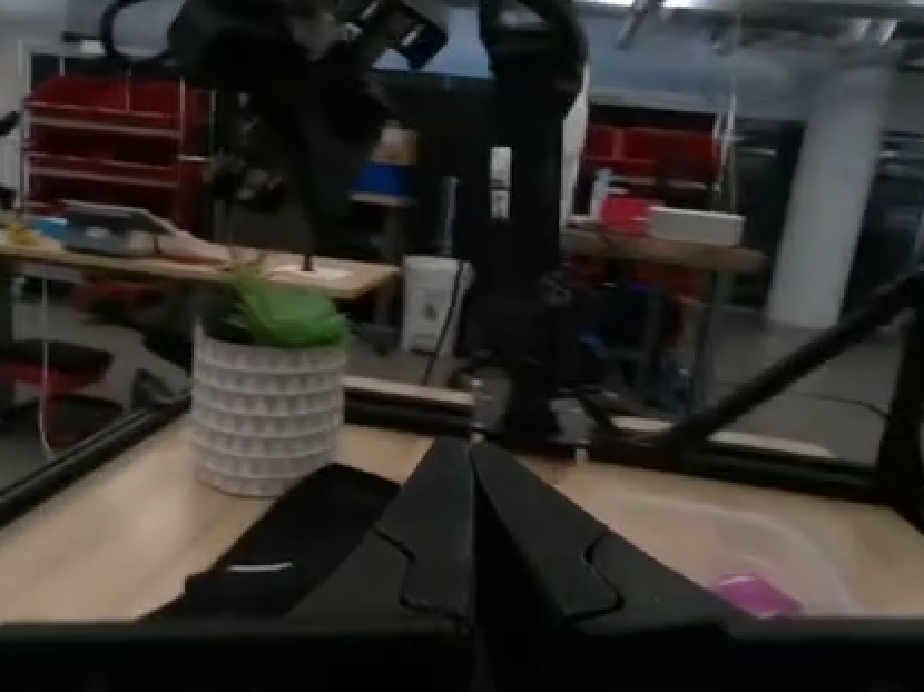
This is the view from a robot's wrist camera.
Ignore everything else; how wide is the container at column 268, row 394? Roughly is fine.
Answer: Approx. 127 millimetres
How far does the camera sit from the container at column 268, row 394? Roughly is fine.
Answer: Approx. 589 millimetres
